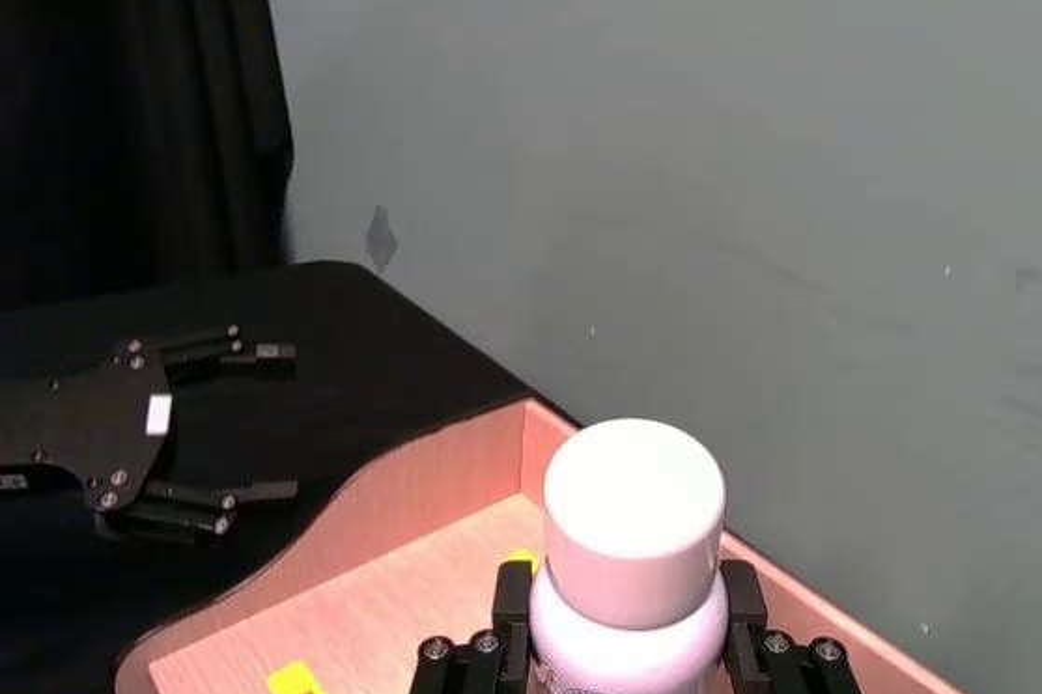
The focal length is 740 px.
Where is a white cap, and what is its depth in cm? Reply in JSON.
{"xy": [632, 485], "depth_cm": 13.4}
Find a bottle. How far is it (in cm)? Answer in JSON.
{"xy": [628, 592], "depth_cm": 12.7}
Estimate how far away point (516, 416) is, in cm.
34.8
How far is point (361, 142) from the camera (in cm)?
76.8
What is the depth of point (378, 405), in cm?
58.8
